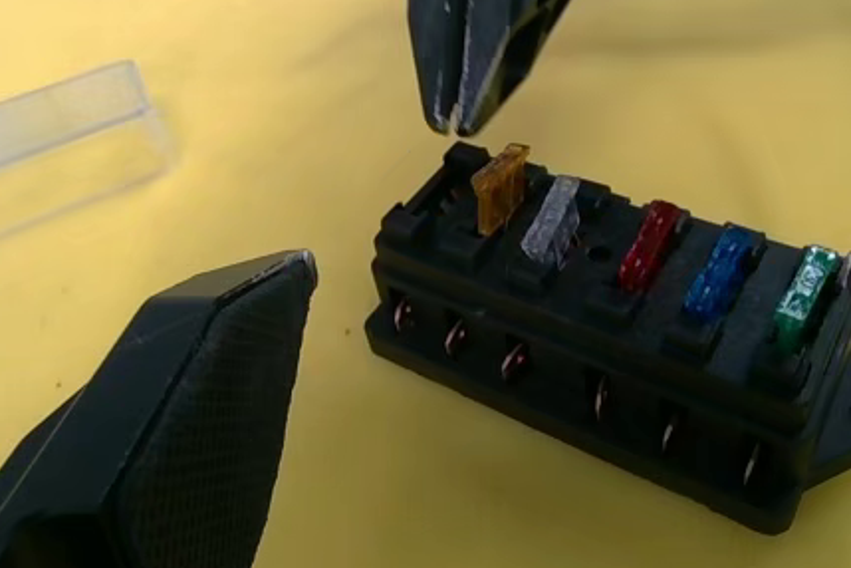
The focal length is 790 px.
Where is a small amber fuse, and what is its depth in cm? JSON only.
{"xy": [498, 185], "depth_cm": 15.4}
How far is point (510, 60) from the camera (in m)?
0.141
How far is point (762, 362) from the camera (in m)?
0.128
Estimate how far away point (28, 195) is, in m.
0.235
